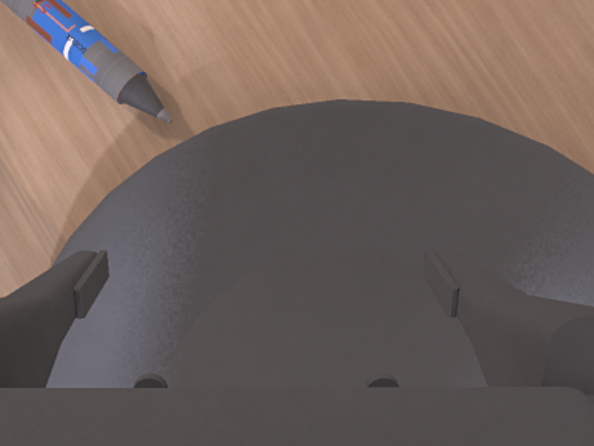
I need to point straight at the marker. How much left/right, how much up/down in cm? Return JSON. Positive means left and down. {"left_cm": 8.8, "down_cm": -6.5}
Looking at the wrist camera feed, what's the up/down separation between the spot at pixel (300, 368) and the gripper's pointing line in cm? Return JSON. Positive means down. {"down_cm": 7.1}
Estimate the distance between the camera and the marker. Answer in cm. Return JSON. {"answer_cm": 21.6}
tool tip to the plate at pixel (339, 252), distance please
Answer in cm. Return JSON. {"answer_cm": 7.4}
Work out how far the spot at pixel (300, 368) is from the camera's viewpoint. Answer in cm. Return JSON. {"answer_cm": 21.9}
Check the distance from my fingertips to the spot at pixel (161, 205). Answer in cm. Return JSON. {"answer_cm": 7.5}
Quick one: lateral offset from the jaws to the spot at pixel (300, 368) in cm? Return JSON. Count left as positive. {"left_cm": -1.4}
